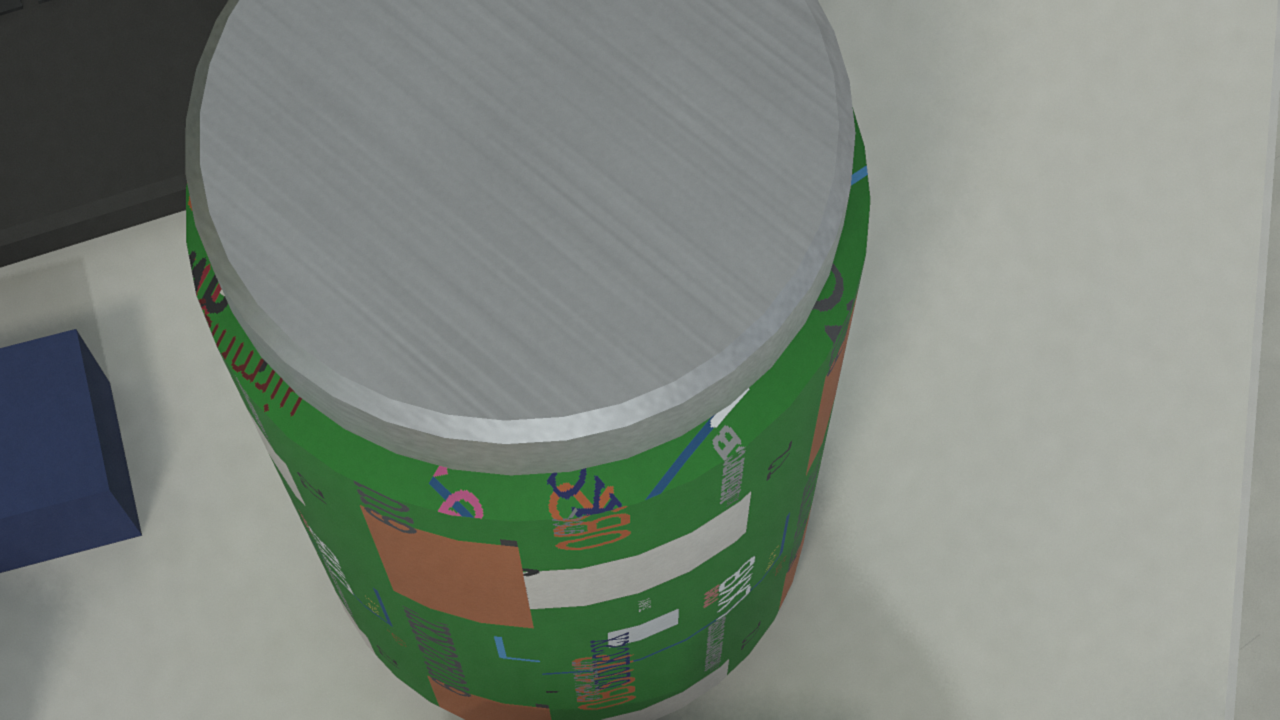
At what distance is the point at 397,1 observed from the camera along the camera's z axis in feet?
0.883

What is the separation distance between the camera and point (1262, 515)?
128.3 cm

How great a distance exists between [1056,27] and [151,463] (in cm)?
18.6

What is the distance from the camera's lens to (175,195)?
415 mm

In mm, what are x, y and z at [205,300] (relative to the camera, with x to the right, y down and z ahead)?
(-52, -7, 276)

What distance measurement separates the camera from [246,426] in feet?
1.341

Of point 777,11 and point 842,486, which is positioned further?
point 842,486

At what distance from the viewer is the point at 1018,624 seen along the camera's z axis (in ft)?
1.296

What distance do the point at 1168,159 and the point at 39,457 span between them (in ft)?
0.685

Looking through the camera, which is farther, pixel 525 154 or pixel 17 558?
pixel 17 558

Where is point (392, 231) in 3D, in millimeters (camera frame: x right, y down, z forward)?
(-28, -14, 259)

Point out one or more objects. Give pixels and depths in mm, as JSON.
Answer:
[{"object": "jar", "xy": [536, 321], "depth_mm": 255}]

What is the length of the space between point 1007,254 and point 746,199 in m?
0.169

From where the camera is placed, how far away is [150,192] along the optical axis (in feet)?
1.355

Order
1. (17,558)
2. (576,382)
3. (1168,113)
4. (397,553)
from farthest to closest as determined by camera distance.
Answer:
1. (1168,113)
2. (17,558)
3. (397,553)
4. (576,382)

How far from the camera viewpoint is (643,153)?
262 mm

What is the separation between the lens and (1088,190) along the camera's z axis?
424 mm

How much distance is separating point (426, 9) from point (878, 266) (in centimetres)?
16.7
